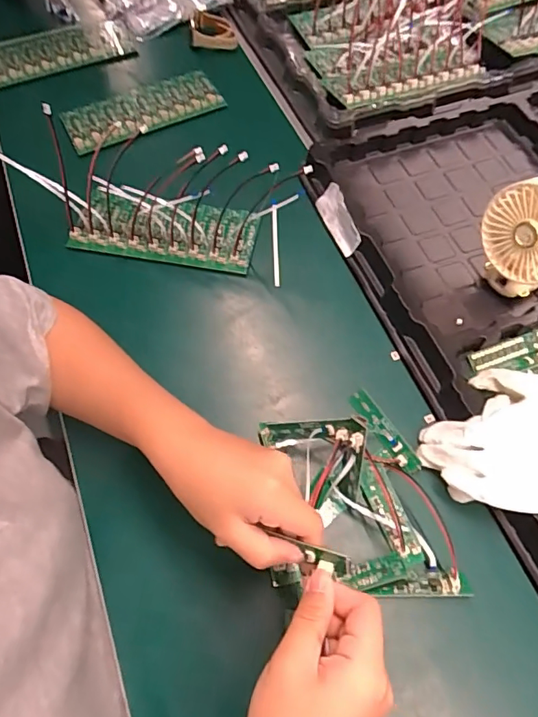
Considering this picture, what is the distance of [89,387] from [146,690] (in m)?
0.225

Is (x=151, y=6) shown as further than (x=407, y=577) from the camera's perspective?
Yes

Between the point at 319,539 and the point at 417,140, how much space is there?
48.3 cm

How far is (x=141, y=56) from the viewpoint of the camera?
68.6cm

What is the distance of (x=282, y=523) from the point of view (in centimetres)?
28.7

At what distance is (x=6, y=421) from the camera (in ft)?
1.075

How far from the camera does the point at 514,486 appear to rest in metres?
0.374

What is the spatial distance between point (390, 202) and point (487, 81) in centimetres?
22.2

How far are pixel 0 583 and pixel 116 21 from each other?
760 millimetres

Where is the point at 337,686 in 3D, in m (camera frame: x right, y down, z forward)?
(0.033, 0.157, 0.239)

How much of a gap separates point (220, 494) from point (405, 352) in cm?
24.9

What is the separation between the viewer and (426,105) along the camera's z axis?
0.588 m

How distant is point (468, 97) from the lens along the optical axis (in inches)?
23.27

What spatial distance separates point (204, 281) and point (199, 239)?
0.043 m

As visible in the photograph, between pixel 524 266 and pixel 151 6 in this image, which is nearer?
pixel 524 266

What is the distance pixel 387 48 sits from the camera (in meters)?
0.613

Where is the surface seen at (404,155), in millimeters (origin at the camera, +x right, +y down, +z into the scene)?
(158, -238, 581)

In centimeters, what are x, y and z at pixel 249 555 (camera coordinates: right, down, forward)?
(-1.2, 11.6, 29.2)

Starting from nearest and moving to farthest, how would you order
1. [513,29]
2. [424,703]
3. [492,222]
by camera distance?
[424,703]
[492,222]
[513,29]

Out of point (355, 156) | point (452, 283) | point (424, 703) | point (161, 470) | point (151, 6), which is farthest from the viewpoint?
point (151, 6)

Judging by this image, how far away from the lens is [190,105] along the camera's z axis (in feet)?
2.024

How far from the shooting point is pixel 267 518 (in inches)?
11.22

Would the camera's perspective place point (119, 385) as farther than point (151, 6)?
No
